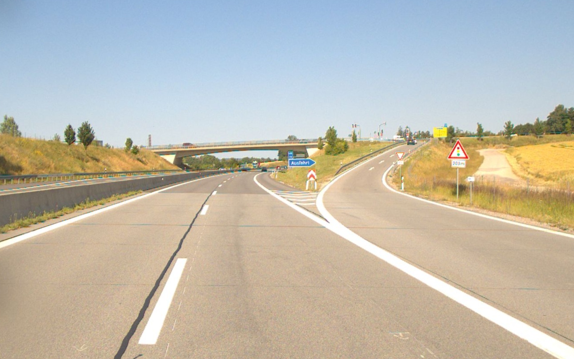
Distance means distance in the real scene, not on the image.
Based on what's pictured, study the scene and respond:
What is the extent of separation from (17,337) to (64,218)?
49.1 ft

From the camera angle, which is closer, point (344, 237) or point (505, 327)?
point (505, 327)

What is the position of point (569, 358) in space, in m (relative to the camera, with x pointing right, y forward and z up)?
(2.31, 6.08, -1.40)

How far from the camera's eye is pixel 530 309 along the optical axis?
818cm

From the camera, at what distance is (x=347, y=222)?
20598mm

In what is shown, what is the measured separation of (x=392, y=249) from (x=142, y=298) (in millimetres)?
6936

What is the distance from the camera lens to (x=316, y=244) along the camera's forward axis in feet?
48.2

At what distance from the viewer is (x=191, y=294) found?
868 cm

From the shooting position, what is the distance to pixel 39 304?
7.90 metres

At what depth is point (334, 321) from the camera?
740 cm

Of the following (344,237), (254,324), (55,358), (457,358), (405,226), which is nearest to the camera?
(55,358)

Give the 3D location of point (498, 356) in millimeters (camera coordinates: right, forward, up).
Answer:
(1732, 6060, -1382)

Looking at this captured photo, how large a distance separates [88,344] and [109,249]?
7.38 meters

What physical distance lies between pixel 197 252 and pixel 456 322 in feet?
21.3

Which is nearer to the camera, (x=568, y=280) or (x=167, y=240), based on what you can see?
(x=568, y=280)

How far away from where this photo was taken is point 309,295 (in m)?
8.80

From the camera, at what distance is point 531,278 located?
10.5 metres

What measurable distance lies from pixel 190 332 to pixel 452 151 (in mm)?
35894

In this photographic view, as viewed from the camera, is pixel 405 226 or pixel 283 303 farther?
pixel 405 226

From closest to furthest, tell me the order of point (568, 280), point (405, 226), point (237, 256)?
point (568, 280)
point (237, 256)
point (405, 226)

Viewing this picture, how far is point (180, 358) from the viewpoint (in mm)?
5824

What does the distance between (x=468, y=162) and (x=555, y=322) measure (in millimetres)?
34091

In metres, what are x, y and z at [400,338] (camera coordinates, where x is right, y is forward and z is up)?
(1.04, 6.75, -1.40)
